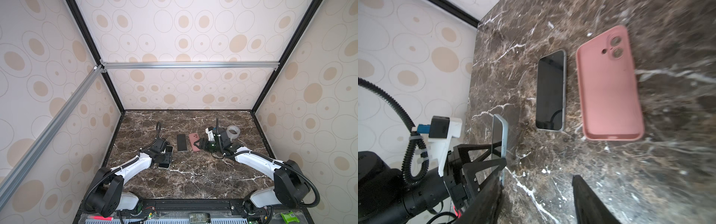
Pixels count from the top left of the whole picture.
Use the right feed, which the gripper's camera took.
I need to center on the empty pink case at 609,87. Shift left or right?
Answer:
right
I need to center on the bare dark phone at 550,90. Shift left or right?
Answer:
right
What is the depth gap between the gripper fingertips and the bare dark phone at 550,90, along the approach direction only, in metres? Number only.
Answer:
0.178
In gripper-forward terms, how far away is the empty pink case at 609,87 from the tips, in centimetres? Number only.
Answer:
11.5
